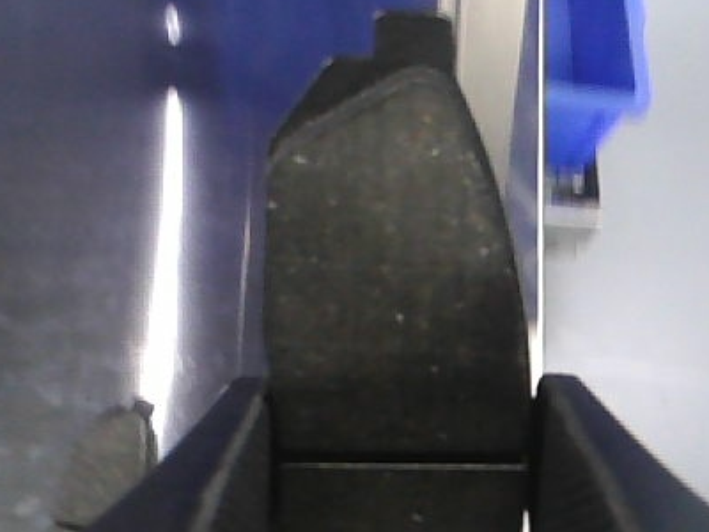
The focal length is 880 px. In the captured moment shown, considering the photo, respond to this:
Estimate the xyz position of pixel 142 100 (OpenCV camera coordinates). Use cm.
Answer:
(-11.5, -9.0, 48.2)

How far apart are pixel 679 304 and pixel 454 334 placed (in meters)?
1.207

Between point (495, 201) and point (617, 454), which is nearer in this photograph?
point (617, 454)

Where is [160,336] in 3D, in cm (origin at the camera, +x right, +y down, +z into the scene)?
(-9.0, 3.3, 41.8)

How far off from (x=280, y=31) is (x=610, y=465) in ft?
1.449

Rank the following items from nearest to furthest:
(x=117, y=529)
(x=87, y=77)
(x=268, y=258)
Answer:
(x=117, y=529), (x=268, y=258), (x=87, y=77)

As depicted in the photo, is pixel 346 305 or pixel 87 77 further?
pixel 87 77

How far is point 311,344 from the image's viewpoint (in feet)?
0.471

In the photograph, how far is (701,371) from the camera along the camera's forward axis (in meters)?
1.227

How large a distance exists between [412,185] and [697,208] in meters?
1.312

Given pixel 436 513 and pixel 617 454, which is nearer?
pixel 617 454

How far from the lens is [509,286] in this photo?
0.467 feet

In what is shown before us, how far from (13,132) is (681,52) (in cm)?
130.3

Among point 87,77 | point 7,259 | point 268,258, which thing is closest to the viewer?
point 268,258

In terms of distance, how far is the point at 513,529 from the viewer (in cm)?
14.6

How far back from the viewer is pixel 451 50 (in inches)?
6.23

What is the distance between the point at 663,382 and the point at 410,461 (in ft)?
3.812

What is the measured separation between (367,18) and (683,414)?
0.904 metres

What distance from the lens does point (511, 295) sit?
143mm

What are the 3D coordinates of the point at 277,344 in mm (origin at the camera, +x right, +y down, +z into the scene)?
(-12, 13, 141)

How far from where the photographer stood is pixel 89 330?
0.422 metres

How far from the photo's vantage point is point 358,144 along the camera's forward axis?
0.464 ft

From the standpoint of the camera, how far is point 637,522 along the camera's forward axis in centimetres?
8.2
